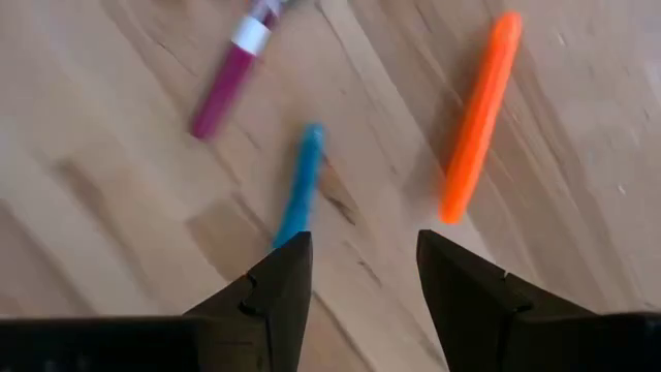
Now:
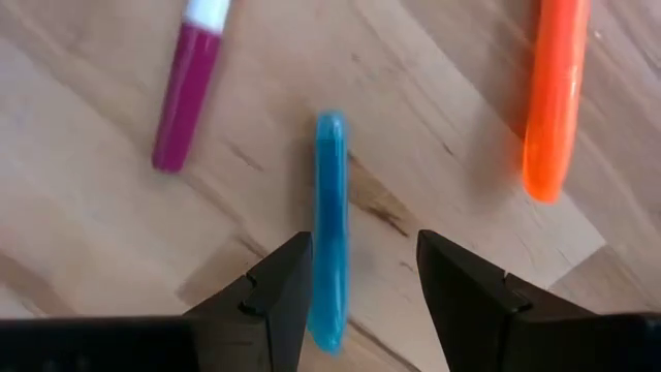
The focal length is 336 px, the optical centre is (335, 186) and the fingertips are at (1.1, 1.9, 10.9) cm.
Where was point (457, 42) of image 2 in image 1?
[414, 98]
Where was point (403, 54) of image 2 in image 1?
[375, 96]
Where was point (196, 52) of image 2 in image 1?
[235, 64]
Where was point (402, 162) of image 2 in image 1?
[359, 171]
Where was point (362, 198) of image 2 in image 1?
[326, 188]
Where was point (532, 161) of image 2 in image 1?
[445, 192]
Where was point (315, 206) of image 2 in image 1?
[291, 186]
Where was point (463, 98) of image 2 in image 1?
[412, 136]
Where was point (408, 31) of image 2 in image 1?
[382, 82]
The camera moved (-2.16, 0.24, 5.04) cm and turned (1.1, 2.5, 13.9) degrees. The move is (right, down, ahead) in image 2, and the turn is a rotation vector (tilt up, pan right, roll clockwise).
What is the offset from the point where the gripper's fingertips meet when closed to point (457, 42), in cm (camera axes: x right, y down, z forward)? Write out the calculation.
Same point in image 1: (414, 98)
Lens distortion: small
With the camera's turn undone = (414, 98) rotated by (-1.1, -2.5, -13.9) degrees = (376, 91)
Parallax in x = 376 - 457 = -81 px
Pixels from centre = 376 - 335 = 41 px
Depth = (focal length × move right - pixels from centre × move ahead) / parallax = (336 × (-2.16) - 41 × 5.04) / (-81) = (-725.76 - 206.64) / (-81) = -932.4 / (-81) = 11.5 cm
Right of the camera = (x - centre x) × depth / focal length = (457 - 335) × 11.5 / 336 = 4.2 cm
Down from the camera = (y - centre y) × depth / focal length = (42 - 186) × 11.5 / 336 = -4.9 cm
Offset = (right, down, depth) - fingertips = (4.2, -4.9, 11.5) - (1.1, 1.9, 10.9) = (3.1, -6.8, 0.6) cm
Would closing now pinch that exact spot? no
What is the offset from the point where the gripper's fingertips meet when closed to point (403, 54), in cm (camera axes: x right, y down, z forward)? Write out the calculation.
Same point in image 1: (375, 96)
Lens distortion: small
With the camera's turn undone = (375, 96) rotated by (-1.1, -2.5, -13.9) degrees = (338, 98)
Parallax in x = 338 - 403 = -65 px
Pixels from centre = 338 - 335 = 3 px
Depth = (focal length × move right - pixels from centre × move ahead) / parallax = (336 × (-2.16) - 3 × 5.04) / (-65) = (-725.76 - 15.12) / (-65) = -740.88 / (-65) = 11.4 cm
Right of the camera = (x - centre x) × depth / focal length = (403 - 335) × 11.4 / 336 = 2.3 cm
Down from the camera = (y - centre y) × depth / focal length = (54 - 186) × 11.4 / 336 = -4.5 cm
Offset = (right, down, depth) - fingertips = (2.3, -4.5, 11.4) - (1.1, 1.9, 10.9) = (1.2, -6.4, 0.5) cm
Would closing now pinch that exact spot? no
